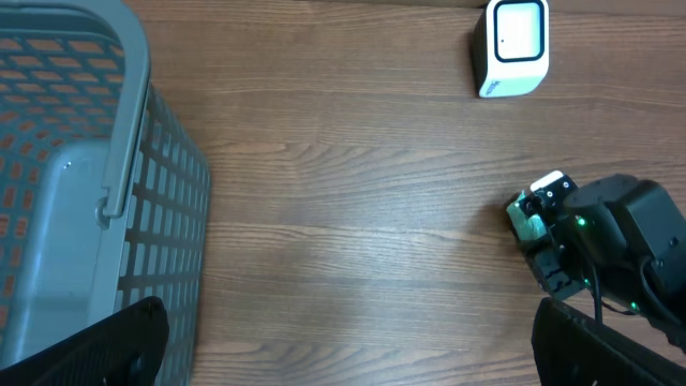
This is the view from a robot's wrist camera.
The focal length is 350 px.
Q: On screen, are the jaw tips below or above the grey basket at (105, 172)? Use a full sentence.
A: The jaw tips appear below the grey basket at (105, 172) in the photo.
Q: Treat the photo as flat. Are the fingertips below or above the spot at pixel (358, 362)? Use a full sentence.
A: In the photo, the fingertips are above the spot at pixel (358, 362).
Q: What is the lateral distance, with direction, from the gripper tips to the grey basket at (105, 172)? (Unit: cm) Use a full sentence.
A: The off-center distance of the grey basket from the gripper centerline is 15.4 cm left.
